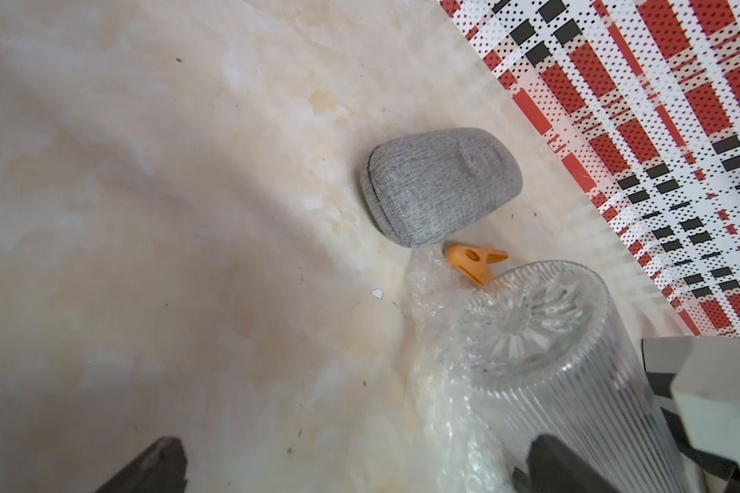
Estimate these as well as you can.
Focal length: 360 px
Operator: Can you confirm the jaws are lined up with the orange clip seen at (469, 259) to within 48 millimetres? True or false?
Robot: false
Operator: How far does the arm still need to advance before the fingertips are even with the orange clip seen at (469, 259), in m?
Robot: 0.152 metres
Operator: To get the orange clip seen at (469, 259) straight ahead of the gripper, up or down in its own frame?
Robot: down
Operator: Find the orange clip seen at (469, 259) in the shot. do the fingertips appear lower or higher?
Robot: lower
